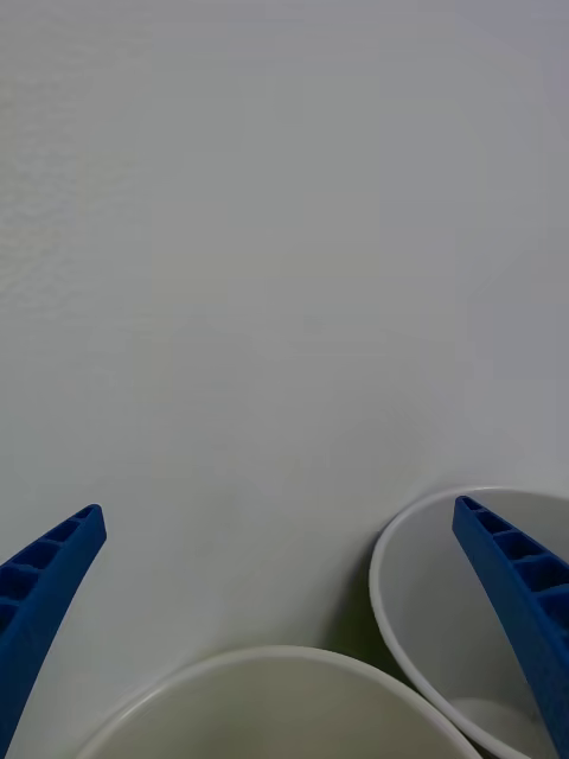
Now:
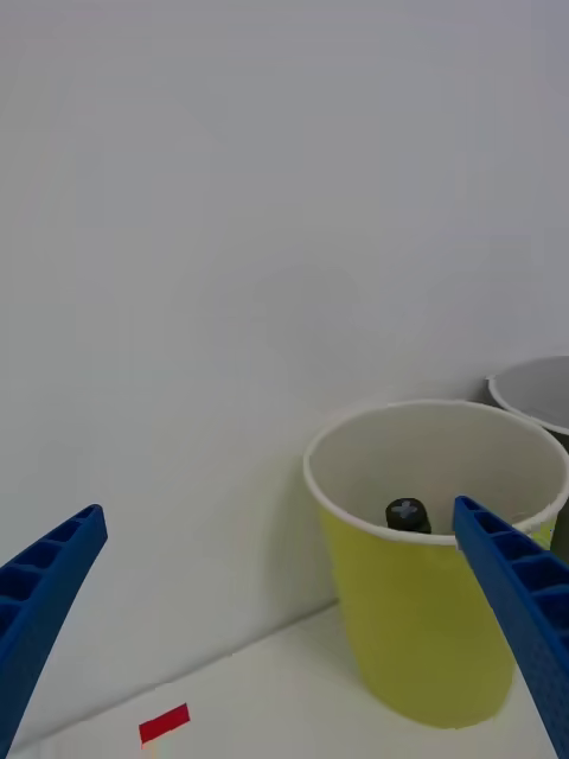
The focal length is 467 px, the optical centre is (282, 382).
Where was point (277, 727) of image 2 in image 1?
out of view
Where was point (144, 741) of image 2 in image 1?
out of view
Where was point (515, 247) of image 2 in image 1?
[398, 347]
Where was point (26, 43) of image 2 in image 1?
out of view
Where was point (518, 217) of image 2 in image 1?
[402, 300]
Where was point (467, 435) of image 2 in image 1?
[343, 712]
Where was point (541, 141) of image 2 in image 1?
[431, 177]
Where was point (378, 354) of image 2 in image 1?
[168, 585]
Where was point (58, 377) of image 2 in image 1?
out of view
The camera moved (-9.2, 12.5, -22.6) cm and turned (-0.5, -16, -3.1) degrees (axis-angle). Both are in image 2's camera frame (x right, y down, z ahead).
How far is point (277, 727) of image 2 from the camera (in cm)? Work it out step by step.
In image 1: out of view, so can't triangulate
Depth by eye ≈ 42.3 cm
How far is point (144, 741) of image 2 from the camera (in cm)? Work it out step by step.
In image 1: out of view, so can't triangulate
Depth by eye ≈ 42.7 cm
